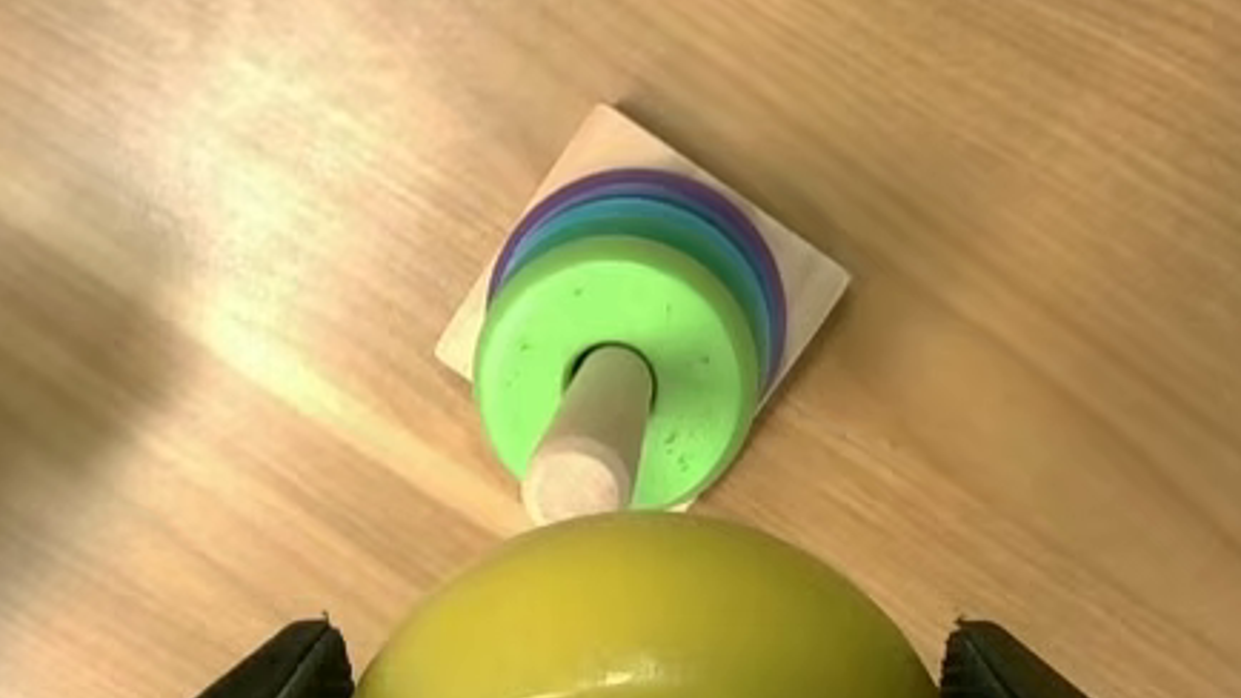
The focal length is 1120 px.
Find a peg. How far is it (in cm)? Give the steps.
Position in the image: (599, 430)
Endpoints: (551, 422), (640, 462)
Size in pixels = √((640 − 551)² + (462 − 422)²) = 98 px
True size ≈ 1.3 cm
Distance from the camera = focal length × true size / size in pixels = 1120 × 1.3 / 98 = 14.9 cm
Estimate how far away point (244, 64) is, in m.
0.319
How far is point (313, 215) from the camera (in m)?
0.323
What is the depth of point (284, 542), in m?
0.335
